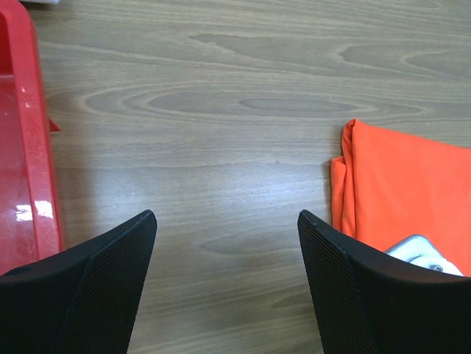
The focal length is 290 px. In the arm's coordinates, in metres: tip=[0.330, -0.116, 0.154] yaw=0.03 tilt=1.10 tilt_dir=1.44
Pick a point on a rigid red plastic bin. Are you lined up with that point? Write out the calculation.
Rigid red plastic bin: at (28, 235)
Spot straight below the gripper: (189, 226)
Offset right in the picture ≈ -0.132 m
Offset up in the picture ≈ -0.009 m
Picture right, in the arm's axes = (cos(yaw), sin(yaw)) = (cos(0.03), sin(0.03)) = (1.000, 0.030)
Picture up, in the arm's axes = (-sin(yaw), cos(yaw)) = (-0.030, 1.000)
Move = offset right * picture right + offset up * picture up = -0.132 * (1.000, 0.030) + (-0.009) * (-0.030, 1.000) = (-0.132, -0.013) m
Target = tip + move = (0.330, -0.116) + (-0.132, -0.013) = (0.198, -0.129) m
Length of the move = sqrt((-0.132)^2 + (-0.013)^2) = 0.133 m
Lined up (within 0.02 m)? 0.133 >= 0.02, so no
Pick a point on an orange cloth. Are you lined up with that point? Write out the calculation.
Orange cloth: at (401, 186)
Spot straight below the gripper: (189, 226)
Offset right in the picture ≈ 0.249 m
Offset up in the picture ≈ 0.050 m
Picture right, in the arm's axes = (cos(yaw), sin(yaw)) = (cos(0.03), sin(0.03)) = (1.000, 0.030)
Picture up, in the arm's axes = (-sin(yaw), cos(yaw)) = (-0.030, 1.000)
Move = offset right * picture right + offset up * picture up = 0.249 * (1.000, 0.030) + 0.050 * (-0.030, 1.000) = (0.247, 0.057) m
Target = tip + move = (0.330, -0.116) + (0.247, 0.057) = (0.577, -0.059) m
Length of the move = sqrt(0.247^2 + 0.057^2) = 0.253 m
Lined up (within 0.02 m)? 0.253 >= 0.02, so no
